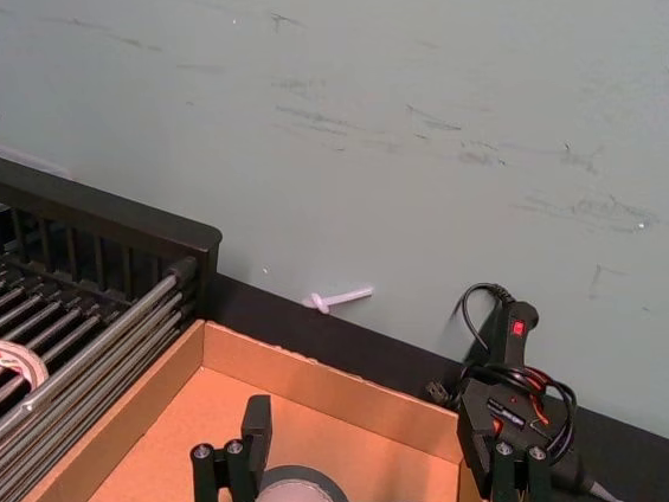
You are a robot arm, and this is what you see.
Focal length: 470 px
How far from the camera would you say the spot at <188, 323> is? Around 31.9 cm.
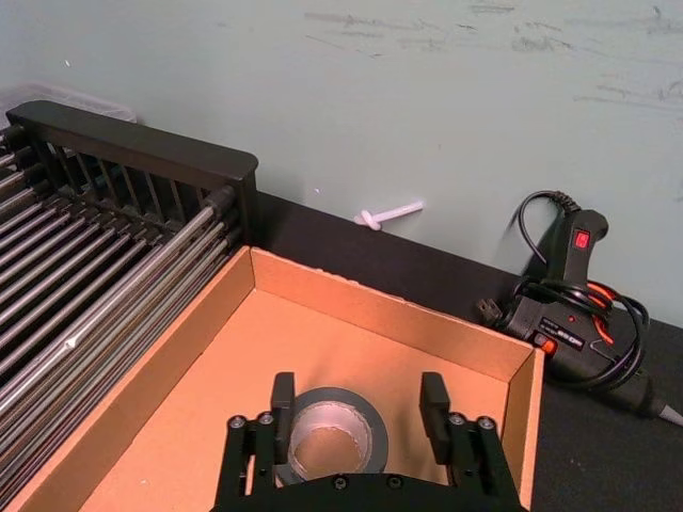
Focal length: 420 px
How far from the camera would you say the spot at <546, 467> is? Around 23.0 cm.
